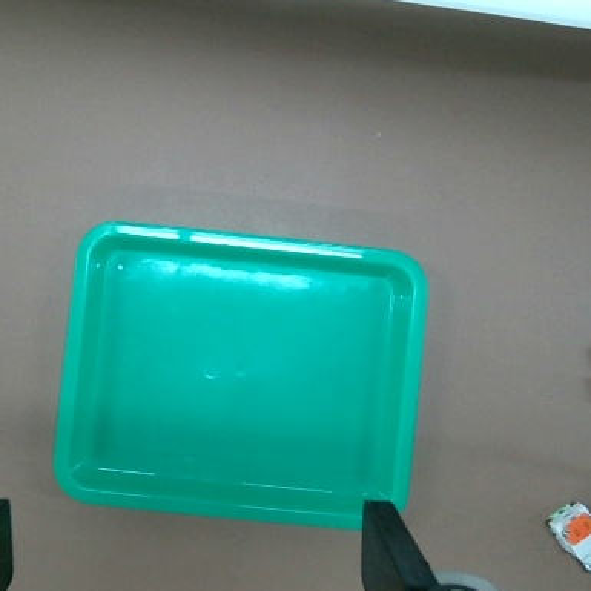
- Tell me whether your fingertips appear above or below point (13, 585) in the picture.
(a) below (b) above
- (b) above
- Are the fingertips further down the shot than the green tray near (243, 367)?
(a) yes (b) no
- (a) yes
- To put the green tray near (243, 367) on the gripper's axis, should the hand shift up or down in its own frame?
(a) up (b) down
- (b) down
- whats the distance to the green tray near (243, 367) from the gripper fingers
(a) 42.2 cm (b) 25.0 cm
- (a) 42.2 cm
